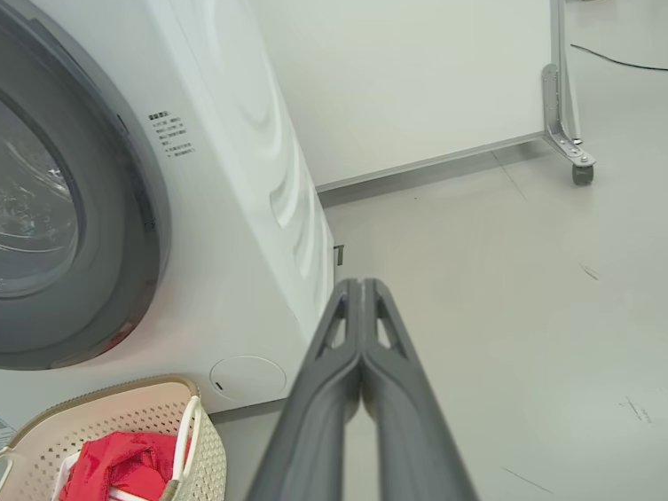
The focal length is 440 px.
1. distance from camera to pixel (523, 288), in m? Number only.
0.682
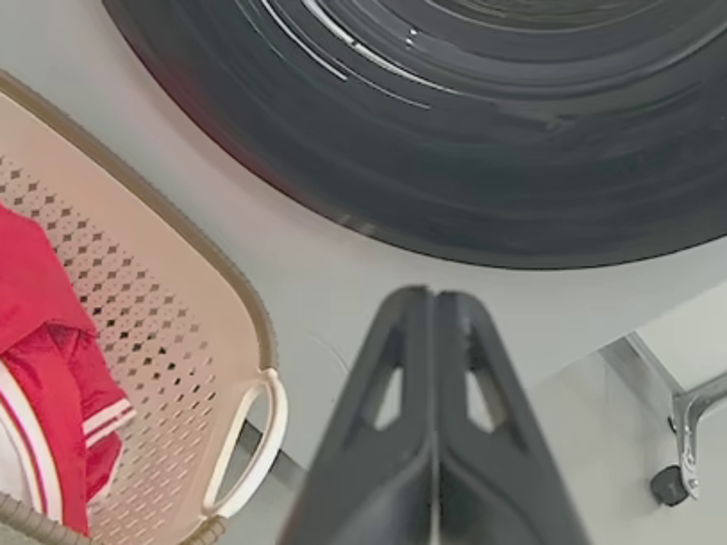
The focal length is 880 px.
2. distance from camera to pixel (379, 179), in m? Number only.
0.498
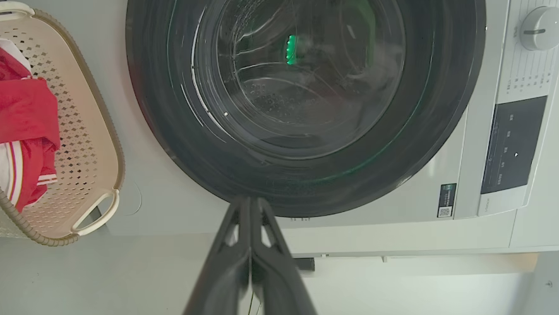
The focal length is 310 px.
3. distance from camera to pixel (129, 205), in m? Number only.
0.589
